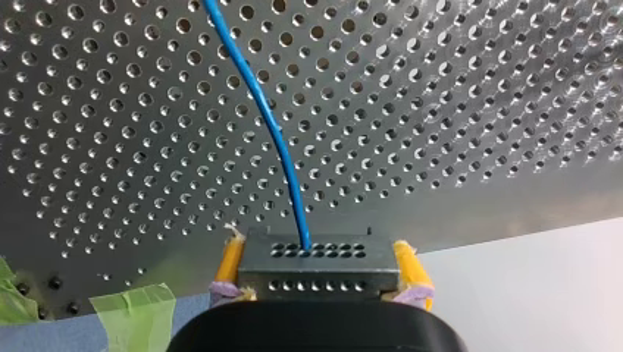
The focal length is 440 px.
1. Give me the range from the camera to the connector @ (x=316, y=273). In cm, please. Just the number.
10.9
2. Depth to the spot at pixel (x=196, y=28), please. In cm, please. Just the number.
27.4
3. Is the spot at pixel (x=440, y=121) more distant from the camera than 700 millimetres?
No
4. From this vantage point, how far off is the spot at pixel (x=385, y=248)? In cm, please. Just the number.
11.8
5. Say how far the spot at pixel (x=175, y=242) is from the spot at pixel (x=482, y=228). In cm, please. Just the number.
25.1
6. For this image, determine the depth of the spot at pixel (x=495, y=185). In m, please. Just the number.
0.345
